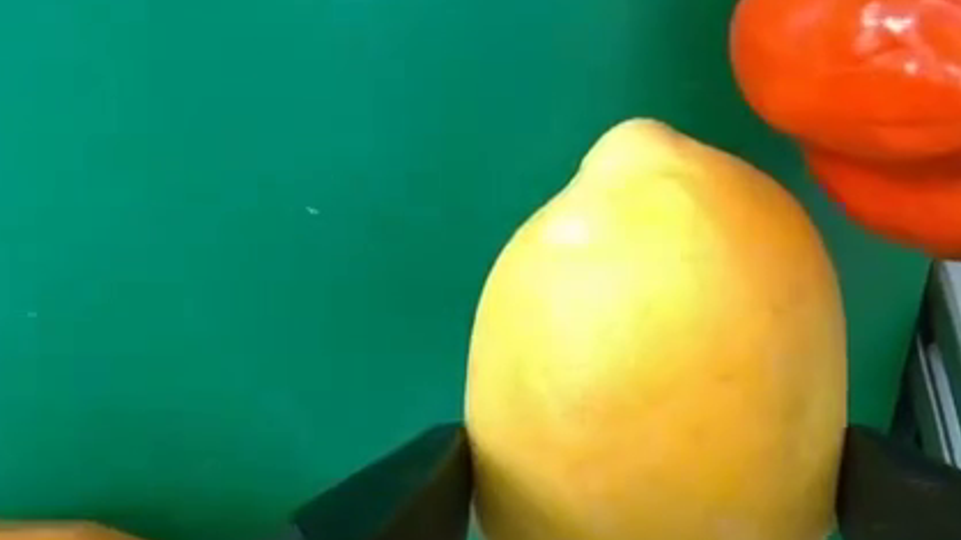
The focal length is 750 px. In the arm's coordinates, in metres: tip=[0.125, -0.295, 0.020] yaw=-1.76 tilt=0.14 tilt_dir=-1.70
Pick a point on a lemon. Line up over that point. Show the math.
Lemon: at (656, 391)
Going straight down, the gripper lands at: (662, 463)
Error right in the picture ≈ -0.006 m
Error up in the picture ≈ 0.019 m
Picture right, in the arm's axes = (cos(yaw), sin(yaw)) = (cos(-1.76), sin(-1.76)) = (-0.188, -0.982)
Picture up, in the arm's axes = (-sin(yaw), cos(yaw)) = (0.982, -0.188)
Move = error right × picture right + error up × picture up = -0.006 × (-0.188, -0.982) + 0.019 × (0.982, -0.188) = (0.020, 0.002) m
Target = tip + move = (0.125, -0.295) + (0.020, 0.002) = (0.145, -0.293) m
Length of the move = √(0.020² + 0.002²) = 0.02010 m
Lined up before moving (within 0.02 m)? 0.02010 ≥ 0.02, so no
